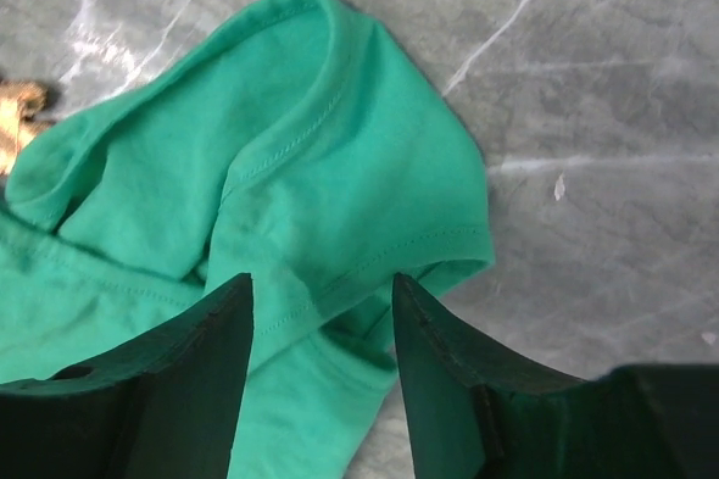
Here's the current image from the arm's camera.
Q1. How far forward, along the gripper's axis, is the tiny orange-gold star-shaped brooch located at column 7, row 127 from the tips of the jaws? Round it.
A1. 6 cm

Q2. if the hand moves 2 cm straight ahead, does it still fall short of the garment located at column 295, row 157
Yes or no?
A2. yes

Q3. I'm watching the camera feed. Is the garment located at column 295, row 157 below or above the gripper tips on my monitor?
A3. above

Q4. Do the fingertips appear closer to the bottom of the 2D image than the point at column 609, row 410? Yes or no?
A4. no

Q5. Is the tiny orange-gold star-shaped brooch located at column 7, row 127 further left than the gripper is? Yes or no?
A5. yes

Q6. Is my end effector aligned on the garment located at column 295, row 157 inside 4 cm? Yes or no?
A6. yes

